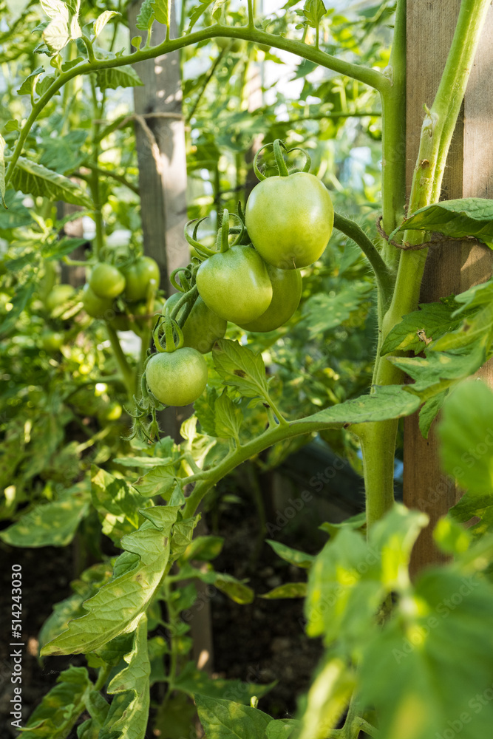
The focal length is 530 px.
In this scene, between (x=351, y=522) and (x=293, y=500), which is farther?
(x=293, y=500)

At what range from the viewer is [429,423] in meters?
0.45

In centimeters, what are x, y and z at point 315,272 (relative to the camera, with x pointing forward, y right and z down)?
(150, 20, -27)

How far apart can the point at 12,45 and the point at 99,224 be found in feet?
2.52

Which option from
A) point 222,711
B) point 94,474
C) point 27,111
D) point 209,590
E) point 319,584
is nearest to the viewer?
point 319,584

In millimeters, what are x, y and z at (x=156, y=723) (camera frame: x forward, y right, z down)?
(1031, -174, 682)

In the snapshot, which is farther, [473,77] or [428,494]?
[428,494]

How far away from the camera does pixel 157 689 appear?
129 centimetres

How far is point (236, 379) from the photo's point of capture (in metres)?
0.56

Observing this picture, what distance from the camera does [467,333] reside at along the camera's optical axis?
0.37 meters

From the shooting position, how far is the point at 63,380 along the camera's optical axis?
153cm

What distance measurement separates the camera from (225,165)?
6.88 ft

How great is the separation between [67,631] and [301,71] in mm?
815

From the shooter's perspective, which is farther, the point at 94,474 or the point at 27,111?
the point at 27,111

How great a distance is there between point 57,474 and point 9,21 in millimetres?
1441

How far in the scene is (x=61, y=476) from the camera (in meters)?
1.54

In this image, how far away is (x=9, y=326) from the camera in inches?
44.6

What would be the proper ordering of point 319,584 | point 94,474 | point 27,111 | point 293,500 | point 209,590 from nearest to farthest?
point 319,584, point 94,474, point 209,590, point 293,500, point 27,111

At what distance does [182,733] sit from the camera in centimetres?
99

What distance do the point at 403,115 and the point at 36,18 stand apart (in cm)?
171

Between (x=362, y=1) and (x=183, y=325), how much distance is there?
3101mm

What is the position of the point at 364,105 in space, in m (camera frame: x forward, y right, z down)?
(1.56, 0.35, -0.77)

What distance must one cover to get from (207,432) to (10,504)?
1118 millimetres
